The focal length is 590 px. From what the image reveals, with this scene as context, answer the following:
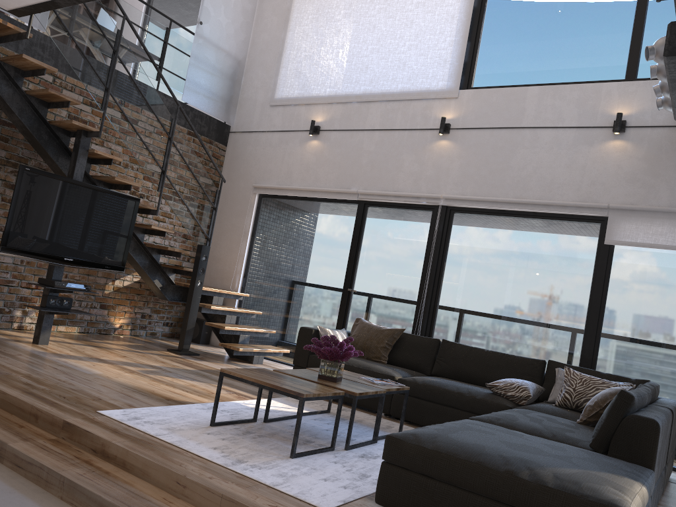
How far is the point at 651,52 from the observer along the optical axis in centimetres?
322

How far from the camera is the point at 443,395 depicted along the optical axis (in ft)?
14.9

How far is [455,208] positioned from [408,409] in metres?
2.35

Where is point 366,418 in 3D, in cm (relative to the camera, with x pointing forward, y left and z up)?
(458, -22, -122)

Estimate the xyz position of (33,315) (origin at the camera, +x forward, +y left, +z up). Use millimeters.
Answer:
(6050, 3142, -552)

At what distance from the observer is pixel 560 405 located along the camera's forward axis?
439 cm

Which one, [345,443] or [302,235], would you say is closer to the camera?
[345,443]

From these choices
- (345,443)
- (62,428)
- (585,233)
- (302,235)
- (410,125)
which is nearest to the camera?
(62,428)

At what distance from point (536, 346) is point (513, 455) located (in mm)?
3245

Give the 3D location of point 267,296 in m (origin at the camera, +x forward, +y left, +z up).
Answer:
(7.32, 0.89, -0.43)

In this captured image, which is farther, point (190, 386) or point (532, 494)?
point (190, 386)

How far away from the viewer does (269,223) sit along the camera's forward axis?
24.5 ft

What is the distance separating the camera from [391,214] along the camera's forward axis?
21.5 feet

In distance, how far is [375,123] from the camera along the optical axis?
22.1ft

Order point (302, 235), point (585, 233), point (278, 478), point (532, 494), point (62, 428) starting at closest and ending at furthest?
1. point (532, 494)
2. point (278, 478)
3. point (62, 428)
4. point (585, 233)
5. point (302, 235)

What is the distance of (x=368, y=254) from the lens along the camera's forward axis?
21.8 feet

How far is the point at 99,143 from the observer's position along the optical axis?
21.1 ft

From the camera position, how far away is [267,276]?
7.37 meters

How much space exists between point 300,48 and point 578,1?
336 centimetres

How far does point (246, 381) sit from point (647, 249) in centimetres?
374

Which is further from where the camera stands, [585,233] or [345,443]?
[585,233]

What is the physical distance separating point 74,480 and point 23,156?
4.24 m

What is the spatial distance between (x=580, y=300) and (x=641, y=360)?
0.70m
